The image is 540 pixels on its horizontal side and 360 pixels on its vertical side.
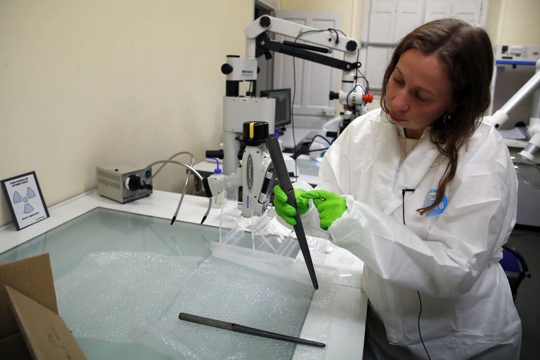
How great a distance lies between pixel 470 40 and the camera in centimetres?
81

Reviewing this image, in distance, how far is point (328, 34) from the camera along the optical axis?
1.81 meters

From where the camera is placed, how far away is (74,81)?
145 cm

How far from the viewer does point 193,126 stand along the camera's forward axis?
239cm

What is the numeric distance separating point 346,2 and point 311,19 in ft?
1.70

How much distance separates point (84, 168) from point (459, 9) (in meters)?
4.60

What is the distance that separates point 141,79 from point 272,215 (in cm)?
102

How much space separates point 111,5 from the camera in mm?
1582

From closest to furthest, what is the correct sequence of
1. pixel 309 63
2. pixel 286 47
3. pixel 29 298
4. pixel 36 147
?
pixel 29 298
pixel 36 147
pixel 286 47
pixel 309 63

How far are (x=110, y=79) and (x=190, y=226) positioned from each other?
2.53 feet

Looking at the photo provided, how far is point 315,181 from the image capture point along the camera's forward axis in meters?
2.07

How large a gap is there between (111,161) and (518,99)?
7.19 ft

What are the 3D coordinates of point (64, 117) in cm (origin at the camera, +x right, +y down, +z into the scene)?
(-78, -23, 143)

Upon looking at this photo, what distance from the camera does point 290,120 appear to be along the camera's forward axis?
3.32 metres

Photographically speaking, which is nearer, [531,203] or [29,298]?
[29,298]

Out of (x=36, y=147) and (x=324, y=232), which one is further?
(x=36, y=147)

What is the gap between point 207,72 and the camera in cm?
249

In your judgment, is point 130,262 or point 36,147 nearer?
point 130,262

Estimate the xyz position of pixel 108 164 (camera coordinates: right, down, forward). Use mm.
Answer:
(-681, -65, 1599)

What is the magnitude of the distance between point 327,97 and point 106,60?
3103mm

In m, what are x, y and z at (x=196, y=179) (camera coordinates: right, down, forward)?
(-0.45, 0.00, 2.30)

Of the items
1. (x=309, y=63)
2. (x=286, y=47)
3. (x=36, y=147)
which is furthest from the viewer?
(x=309, y=63)

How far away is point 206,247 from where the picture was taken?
121cm
